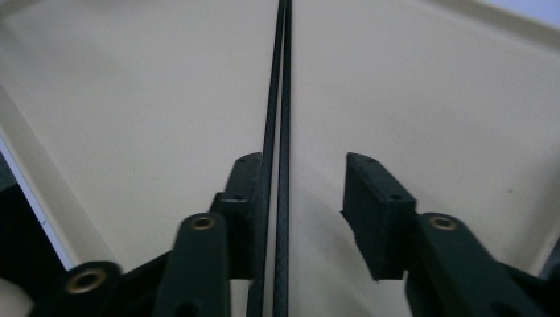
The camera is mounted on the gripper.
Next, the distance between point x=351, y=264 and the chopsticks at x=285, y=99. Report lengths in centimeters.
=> roughly 10 centimeters
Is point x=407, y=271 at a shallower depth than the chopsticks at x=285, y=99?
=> yep
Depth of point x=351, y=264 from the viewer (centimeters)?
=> roughly 12 centimeters
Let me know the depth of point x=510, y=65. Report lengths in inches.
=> roughly 7 inches
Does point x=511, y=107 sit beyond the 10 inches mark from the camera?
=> nope
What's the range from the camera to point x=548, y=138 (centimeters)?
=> roughly 14 centimeters
